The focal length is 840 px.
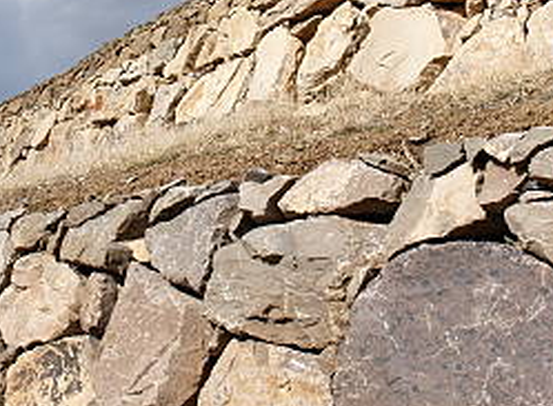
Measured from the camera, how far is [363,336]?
3838 mm

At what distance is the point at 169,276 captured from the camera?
4.84 meters

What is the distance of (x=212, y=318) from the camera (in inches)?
175

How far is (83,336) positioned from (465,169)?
268cm

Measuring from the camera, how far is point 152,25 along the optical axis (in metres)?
11.8

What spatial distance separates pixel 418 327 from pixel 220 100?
6.34 meters

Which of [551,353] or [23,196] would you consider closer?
[551,353]

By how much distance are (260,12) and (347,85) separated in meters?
2.19

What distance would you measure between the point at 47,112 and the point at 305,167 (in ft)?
30.7

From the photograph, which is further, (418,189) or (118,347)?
(118,347)

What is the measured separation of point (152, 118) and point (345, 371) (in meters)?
7.41

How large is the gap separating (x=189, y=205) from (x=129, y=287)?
608 millimetres

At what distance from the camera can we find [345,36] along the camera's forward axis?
837cm

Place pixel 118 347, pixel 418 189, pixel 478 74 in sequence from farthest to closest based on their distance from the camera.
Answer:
pixel 478 74, pixel 118 347, pixel 418 189

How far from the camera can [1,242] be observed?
21.0ft

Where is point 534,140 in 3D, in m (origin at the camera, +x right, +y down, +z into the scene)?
(1.07, -0.27, 3.65)

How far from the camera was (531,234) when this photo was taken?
3.56 meters

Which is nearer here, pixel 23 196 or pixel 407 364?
pixel 407 364

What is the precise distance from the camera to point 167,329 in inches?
182

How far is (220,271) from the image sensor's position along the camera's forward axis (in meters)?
4.52

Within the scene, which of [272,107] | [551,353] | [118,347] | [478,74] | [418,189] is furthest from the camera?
[272,107]

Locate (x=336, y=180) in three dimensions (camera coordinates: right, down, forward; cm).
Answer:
(30, -12, 430)

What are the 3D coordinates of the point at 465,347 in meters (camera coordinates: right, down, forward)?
(0.76, 0.58, 3.56)
